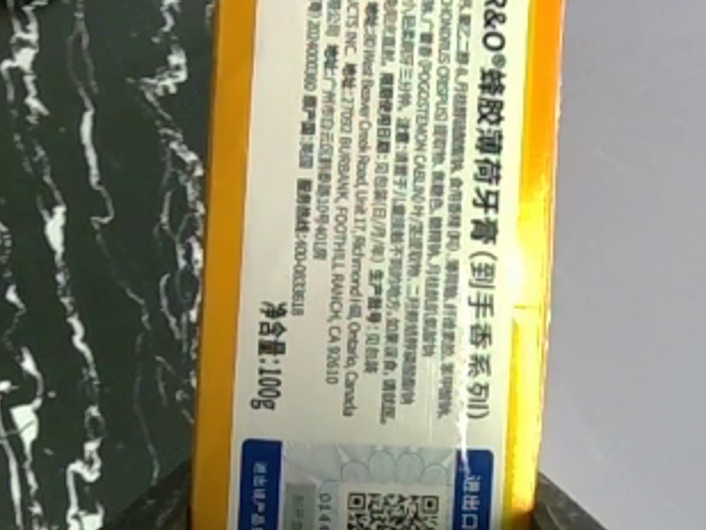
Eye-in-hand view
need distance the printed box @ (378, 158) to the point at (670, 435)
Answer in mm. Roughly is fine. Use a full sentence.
A string stretched from the printed box @ (378, 158) to the point at (670, 435) would measure 679 mm.
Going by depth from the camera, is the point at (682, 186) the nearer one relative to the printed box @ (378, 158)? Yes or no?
no
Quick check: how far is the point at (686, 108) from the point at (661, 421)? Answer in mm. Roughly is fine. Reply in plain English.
Straight-line distance, the point at (686, 108) to the point at (661, 421): 264 mm.
